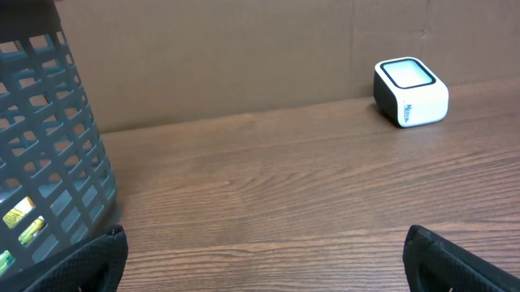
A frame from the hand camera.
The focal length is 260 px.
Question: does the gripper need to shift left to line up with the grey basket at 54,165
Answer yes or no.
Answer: Yes.

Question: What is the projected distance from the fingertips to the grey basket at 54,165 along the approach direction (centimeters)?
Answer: 14.6 cm.

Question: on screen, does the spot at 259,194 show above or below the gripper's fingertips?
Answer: Above.

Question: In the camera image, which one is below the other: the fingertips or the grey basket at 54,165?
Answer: The fingertips.

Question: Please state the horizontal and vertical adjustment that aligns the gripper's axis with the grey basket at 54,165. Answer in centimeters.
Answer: Left 19.8 cm / down 5.4 cm.

